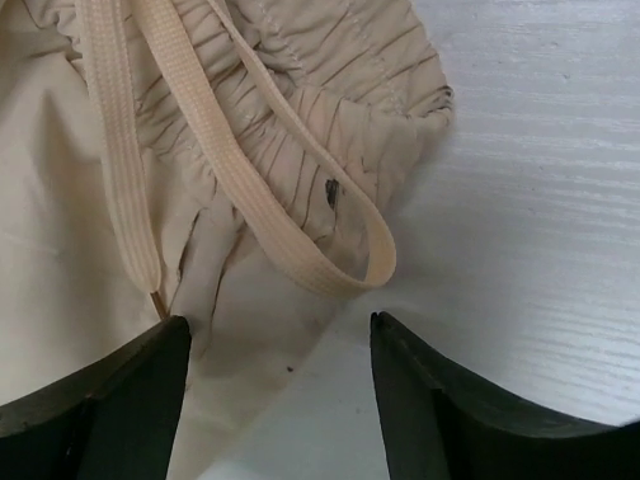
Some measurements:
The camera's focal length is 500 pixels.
* **the waistband at (x=320, y=53) distance from viewpoint:** 0.134 m.
* **depth margin point (x=74, y=186) over point (x=626, y=349):** 0.022 m.
* **measured depth of the drawstring at (x=235, y=173):** 0.138 m.
* **est. distance the waistband at (x=320, y=53) to the drawstring at (x=235, y=173):** 0.039 m.
